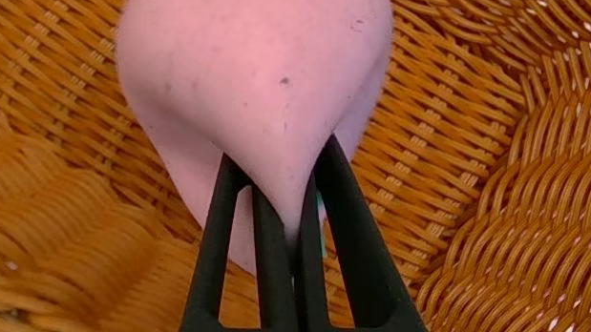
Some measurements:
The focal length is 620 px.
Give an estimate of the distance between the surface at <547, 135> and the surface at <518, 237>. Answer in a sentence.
I'd say 41 mm.
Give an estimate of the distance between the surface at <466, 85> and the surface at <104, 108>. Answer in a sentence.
I'd say 137 mm.
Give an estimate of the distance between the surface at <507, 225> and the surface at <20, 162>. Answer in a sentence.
I'd say 162 mm.
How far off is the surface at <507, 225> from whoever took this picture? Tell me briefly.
210 mm from the camera.
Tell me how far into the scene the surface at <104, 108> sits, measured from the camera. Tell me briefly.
Looks like 225 mm.
